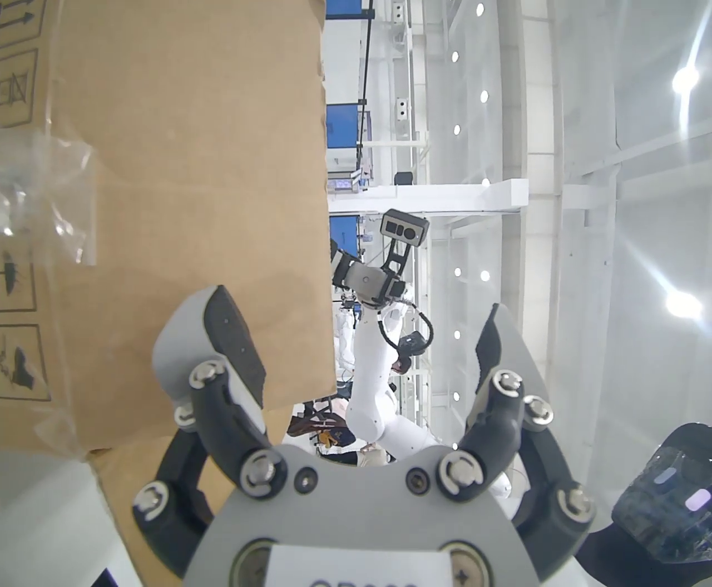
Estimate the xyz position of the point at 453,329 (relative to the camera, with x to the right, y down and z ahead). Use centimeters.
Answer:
(222.9, 90.6, 654.8)

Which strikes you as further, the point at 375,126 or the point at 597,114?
the point at 375,126

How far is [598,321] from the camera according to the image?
393.8 cm

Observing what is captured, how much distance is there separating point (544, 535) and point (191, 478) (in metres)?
0.09

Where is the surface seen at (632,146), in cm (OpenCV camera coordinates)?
(354.8, -193.5, 315.7)

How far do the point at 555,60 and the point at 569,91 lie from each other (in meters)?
0.63

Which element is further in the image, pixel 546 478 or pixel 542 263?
pixel 542 263

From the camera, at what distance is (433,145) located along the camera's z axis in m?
5.84

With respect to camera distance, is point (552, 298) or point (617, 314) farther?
point (552, 298)

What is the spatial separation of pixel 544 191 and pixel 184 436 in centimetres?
550.7

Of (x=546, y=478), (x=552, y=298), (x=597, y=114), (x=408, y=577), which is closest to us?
(x=408, y=577)

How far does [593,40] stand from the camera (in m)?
3.33

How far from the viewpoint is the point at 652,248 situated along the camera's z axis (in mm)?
3136

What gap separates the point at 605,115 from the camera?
11.248 ft

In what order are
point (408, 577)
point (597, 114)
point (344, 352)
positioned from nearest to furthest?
point (408, 577) < point (344, 352) < point (597, 114)

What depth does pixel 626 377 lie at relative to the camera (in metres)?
3.56

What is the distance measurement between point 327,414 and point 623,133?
524.6cm

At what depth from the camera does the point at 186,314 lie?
89 mm

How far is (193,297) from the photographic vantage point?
3.77 inches

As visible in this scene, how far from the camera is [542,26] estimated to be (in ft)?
12.67

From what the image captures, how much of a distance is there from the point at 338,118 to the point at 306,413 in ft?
12.31

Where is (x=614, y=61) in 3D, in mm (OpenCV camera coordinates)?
(3435, -3177, 3131)

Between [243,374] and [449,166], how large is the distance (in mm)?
6762
